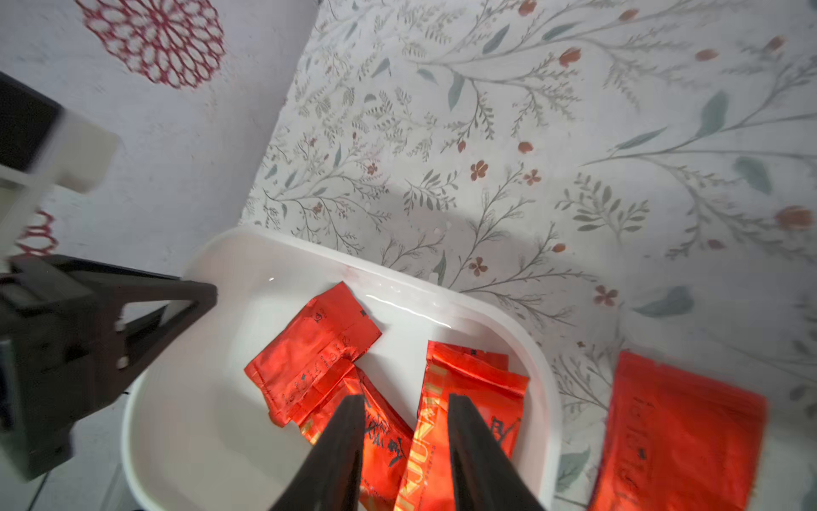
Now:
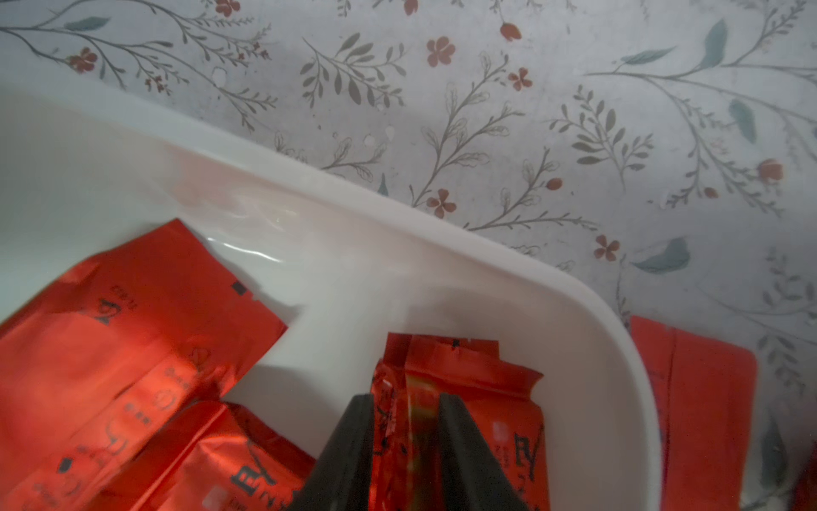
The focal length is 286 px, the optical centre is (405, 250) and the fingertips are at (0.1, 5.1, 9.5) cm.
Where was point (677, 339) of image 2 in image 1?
[666, 374]
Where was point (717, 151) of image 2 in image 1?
[721, 206]
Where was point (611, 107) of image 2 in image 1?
[607, 184]
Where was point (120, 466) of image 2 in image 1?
[318, 380]
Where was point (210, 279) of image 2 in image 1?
[352, 308]
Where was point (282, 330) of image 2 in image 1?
[379, 334]
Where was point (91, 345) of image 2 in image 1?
[312, 331]
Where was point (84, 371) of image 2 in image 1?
[310, 340]
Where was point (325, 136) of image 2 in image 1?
[414, 231]
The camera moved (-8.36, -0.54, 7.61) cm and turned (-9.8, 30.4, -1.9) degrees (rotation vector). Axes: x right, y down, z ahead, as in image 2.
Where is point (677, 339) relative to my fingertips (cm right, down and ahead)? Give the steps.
Match in image 1: (666, 374)
Lens distortion: small
Without the rotation = (666, 374) rotated by (9.8, -30.4, 1.9) degrees = (458, 301)
Disparity in x = 458 - 677 = -219 px
Pixels from centre = 458 - 405 = 53 px
Depth = (focal length * move right - pixels from centre * move ahead) / disparity = (286 * (-8.36) - 53 * 7.61) / (-219) = (-2390.96 - 403.33) / (-219) = -2794.29 / (-219) = 12.8 cm
Right of the camera ≈ 12.2 cm
Down from the camera ≈ 3.7 cm
Offset = (right, down, depth) - fingertips = (12.2, 3.7, 12.8) - (0.1, 5.1, 9.5) = (12.1, -1.4, 3.3) cm
If I closed now, would that point be between the fingertips? no
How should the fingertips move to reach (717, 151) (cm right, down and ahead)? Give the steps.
Match in image 1: (721, 206)
Lens distortion: small
Without the rotation = (721, 206) rotated by (9.8, -30.4, 1.9) degrees = (501, 180)
Disparity in x = 501 - 717 = -216 px
Pixels from centre = 501 - 405 = 96 px
Depth = (focal length * move right - pixels from centre * move ahead) / disparity = (286 * (-8.36) - 96 * 7.61) / (-216) = (-2390.96 - 730.56) / (-216) = -3121.52 / (-216) = 14.5 cm
Right of the camera ≈ 15.9 cm
Down from the camera ≈ -4.7 cm
Offset = (right, down, depth) - fingertips = (15.9, -4.7, 14.5) - (0.1, 5.1, 9.5) = (15.8, -9.8, 5.0) cm
If I closed now, would that point be between the fingertips? no
